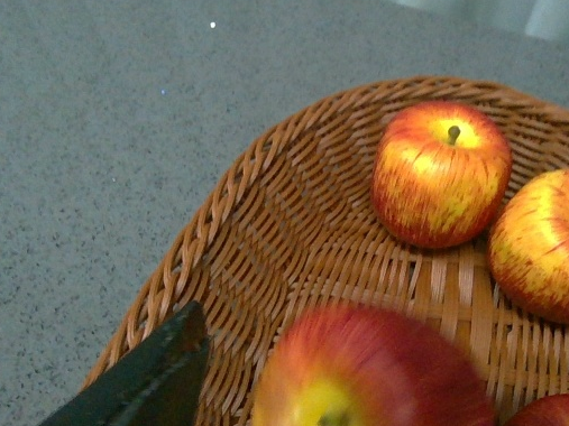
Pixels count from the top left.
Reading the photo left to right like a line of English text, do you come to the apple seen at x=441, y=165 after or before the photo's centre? after
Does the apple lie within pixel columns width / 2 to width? yes
